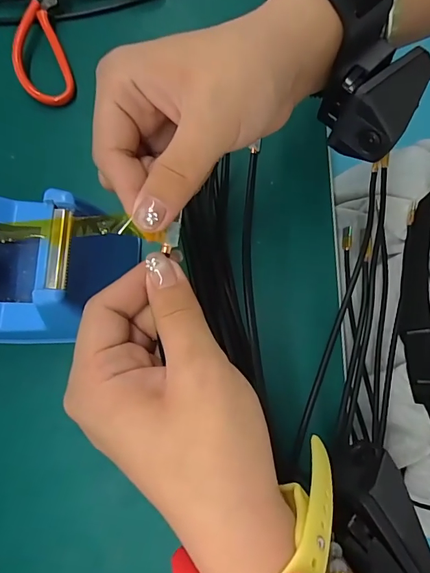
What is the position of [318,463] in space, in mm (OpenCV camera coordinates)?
(44, 75, 177)

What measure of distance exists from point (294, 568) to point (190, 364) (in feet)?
0.234

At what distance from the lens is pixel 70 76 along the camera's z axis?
29.3 cm

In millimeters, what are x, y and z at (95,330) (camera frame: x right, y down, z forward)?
(-45, 16, 158)

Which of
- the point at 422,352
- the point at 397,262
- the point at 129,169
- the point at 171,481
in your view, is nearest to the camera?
the point at 171,481

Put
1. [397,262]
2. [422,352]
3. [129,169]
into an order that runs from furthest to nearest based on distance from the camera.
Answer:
[397,262]
[422,352]
[129,169]

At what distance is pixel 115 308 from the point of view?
16.5cm

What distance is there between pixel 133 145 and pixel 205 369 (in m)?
0.095

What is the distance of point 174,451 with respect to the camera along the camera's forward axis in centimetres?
13.5

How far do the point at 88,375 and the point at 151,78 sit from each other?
114 mm

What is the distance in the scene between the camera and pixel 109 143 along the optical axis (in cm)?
16.2

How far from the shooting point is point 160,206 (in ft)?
0.529

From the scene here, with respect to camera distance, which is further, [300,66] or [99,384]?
[300,66]

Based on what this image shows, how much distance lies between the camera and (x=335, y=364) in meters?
0.261

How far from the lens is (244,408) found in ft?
0.471

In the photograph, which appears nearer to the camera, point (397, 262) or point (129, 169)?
point (129, 169)

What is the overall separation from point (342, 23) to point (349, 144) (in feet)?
0.170

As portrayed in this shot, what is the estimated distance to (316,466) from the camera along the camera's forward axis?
0.175m

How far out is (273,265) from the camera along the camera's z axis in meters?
0.288

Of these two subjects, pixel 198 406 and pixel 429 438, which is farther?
pixel 429 438

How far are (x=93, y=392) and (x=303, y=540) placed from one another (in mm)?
87

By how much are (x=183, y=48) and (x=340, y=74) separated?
79 millimetres

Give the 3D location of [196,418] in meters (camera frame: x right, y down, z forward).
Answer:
(-0.006, 0.043, 0.138)
